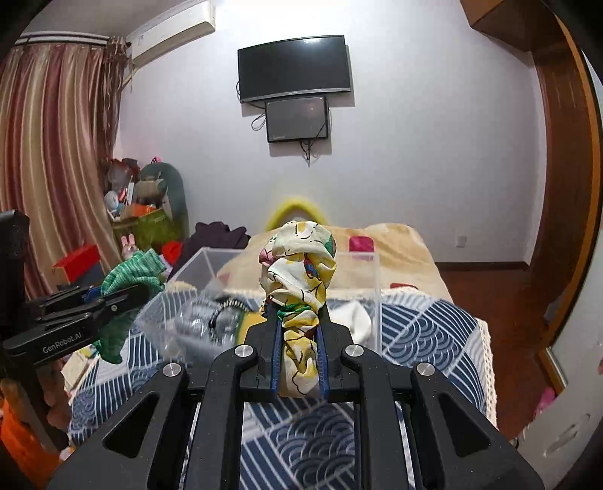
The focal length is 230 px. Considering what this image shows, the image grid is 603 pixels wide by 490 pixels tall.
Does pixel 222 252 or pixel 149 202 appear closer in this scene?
pixel 222 252

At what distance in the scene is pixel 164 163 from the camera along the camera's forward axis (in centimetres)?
156.5

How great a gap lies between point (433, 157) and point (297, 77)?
1034mm

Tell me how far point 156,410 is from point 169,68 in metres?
2.21

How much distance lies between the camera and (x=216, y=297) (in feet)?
1.16

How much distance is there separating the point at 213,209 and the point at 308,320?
1797mm

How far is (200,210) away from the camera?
5.777 ft

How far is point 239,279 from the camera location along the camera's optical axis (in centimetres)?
35.1

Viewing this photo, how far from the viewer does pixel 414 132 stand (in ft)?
4.11

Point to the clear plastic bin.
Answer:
(371, 287)

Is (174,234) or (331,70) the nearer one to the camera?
(331,70)

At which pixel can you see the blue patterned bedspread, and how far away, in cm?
[426,332], 22.2 cm

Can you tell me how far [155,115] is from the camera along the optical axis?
1.46 metres

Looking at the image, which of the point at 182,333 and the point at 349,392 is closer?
the point at 349,392

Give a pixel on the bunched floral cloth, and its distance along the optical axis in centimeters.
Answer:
(298, 271), 10.9 centimeters

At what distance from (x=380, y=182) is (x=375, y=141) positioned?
283 millimetres

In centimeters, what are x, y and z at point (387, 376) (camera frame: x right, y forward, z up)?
(2.9, 6.2, -4.0)

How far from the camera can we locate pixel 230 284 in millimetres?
362

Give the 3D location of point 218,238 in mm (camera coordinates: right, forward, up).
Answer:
(-321, 936, 52)

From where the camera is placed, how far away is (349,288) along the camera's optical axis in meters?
0.30
